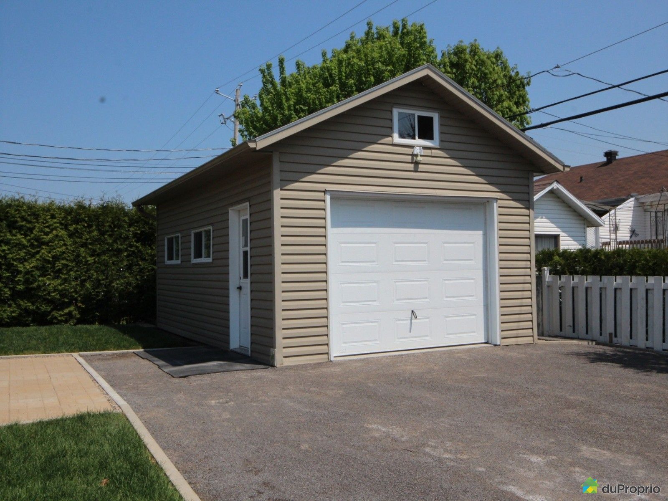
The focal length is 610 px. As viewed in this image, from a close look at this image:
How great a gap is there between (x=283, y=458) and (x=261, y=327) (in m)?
4.64

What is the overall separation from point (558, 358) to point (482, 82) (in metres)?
21.8

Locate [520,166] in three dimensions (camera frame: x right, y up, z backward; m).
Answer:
(3.36, 1.52, -11.01)

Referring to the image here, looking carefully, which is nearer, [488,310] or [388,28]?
[488,310]

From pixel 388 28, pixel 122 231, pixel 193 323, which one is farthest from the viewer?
pixel 388 28

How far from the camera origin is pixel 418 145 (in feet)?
33.1

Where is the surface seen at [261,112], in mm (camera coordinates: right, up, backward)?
(-3289, 6320, -27906)

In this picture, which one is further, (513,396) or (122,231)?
(122,231)

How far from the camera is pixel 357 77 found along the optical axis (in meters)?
25.5

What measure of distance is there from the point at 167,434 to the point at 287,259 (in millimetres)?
3940

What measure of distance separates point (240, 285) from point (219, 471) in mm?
6113

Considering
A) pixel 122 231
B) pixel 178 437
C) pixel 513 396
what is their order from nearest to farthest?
pixel 178 437
pixel 513 396
pixel 122 231

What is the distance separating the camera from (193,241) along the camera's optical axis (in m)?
12.8

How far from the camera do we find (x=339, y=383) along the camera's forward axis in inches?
296

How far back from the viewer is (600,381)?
7461 mm

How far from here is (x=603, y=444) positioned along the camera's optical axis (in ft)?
16.4

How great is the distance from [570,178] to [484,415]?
89.4 ft

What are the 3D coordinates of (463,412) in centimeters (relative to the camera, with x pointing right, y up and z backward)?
(128, -161, -605)

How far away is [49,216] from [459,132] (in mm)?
10124

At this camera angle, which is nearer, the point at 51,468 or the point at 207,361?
the point at 51,468

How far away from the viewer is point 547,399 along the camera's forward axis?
658 centimetres

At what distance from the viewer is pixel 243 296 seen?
34.0 feet

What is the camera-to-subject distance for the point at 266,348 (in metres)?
9.06
